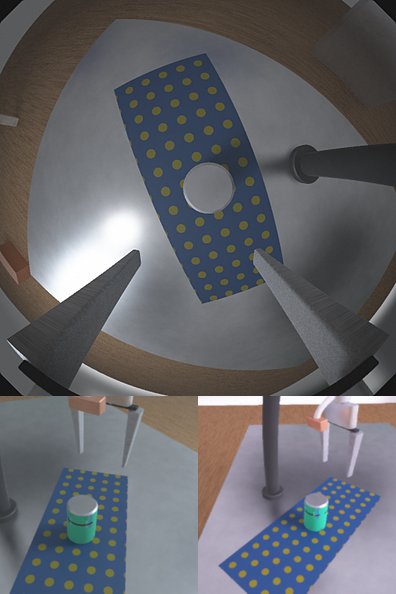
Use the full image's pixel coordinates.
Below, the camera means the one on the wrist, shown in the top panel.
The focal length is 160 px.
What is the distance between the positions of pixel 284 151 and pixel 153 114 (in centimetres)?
30.1

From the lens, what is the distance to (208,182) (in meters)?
0.23

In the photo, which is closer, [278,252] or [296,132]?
[296,132]

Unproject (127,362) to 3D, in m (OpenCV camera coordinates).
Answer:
(-1.045, 2.417, 1.375)

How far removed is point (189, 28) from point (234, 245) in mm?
583

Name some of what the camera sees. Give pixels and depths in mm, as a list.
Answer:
- can (208, 187): 229 mm

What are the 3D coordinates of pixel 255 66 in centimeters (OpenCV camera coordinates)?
(14.0, -31.9, 29.3)

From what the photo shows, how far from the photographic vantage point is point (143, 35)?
0.910ft

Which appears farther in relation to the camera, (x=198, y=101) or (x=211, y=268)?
(x=211, y=268)

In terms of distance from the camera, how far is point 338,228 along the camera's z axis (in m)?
0.35

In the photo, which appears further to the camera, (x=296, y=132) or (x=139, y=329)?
(x=139, y=329)

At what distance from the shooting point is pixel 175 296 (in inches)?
15.12

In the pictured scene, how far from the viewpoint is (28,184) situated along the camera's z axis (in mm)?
1001

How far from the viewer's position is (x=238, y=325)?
402 millimetres

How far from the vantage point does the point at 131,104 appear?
1.026 ft

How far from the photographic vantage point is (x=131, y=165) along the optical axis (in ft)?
1.10

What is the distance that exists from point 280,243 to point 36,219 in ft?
2.47

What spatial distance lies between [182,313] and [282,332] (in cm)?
40.6
